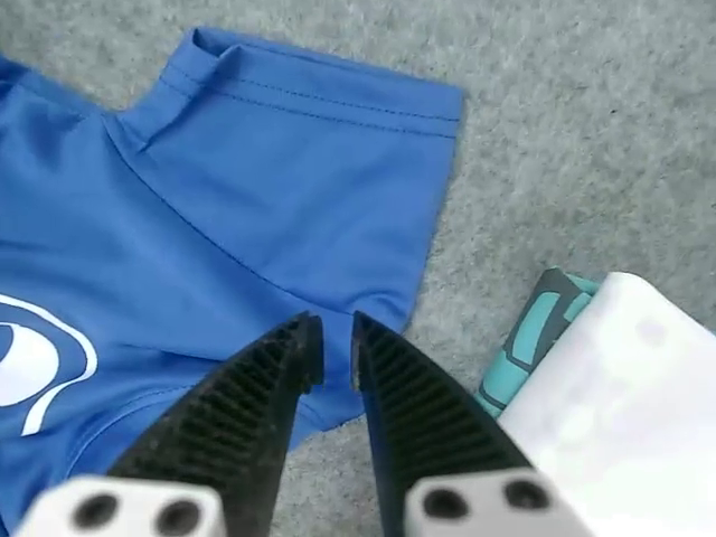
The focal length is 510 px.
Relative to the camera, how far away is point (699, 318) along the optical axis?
22.7 cm

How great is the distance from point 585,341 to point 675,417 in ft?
0.135

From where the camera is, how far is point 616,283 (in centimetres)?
18.2

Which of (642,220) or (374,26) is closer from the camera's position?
(374,26)

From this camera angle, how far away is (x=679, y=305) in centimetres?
22.5

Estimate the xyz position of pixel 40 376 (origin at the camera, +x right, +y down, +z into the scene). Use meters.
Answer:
(-0.124, 0.045, 0.203)

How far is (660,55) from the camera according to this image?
0.192 metres

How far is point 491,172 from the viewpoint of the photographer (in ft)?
0.653

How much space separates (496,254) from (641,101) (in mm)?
80

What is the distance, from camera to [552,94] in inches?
7.58

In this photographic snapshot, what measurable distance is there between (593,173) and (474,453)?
15.5 centimetres

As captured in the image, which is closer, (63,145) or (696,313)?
(63,145)

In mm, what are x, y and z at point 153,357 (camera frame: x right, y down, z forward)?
(-79, 38, 204)

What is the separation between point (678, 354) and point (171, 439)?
169 mm

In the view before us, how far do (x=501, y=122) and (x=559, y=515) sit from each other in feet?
0.503

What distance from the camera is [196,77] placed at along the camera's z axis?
178mm

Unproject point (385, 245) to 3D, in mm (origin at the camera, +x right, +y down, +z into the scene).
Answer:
(13, -7, 203)

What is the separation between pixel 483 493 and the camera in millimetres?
75

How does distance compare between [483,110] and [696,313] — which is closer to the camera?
[483,110]

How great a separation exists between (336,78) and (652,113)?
124 mm

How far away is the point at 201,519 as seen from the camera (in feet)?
0.234
